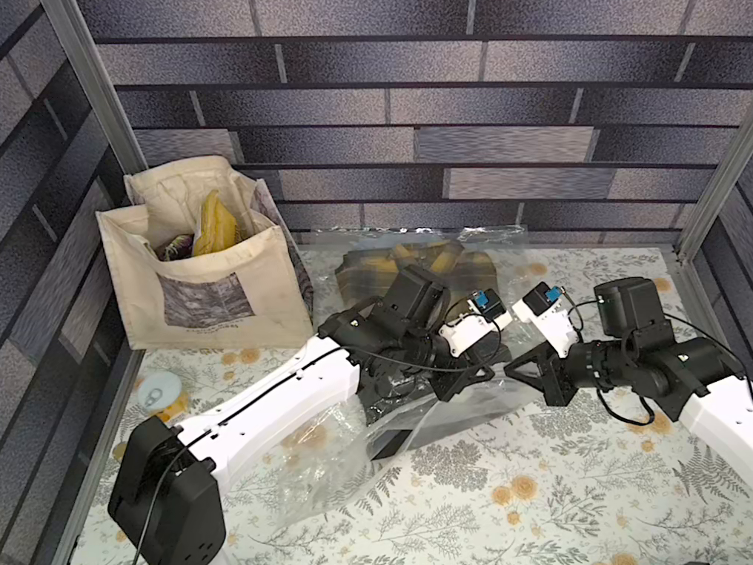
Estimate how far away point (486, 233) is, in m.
1.24
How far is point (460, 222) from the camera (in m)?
1.23
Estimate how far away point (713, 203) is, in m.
1.16
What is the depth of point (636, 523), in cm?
85.4
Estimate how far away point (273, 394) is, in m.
0.51
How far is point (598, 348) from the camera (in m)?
0.65
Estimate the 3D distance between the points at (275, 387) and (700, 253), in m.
1.11
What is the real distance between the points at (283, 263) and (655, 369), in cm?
60.0
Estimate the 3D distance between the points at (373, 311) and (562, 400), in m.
0.26
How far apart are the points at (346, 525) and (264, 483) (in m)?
0.16
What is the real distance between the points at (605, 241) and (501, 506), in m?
0.70
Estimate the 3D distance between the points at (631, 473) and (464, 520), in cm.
29.7
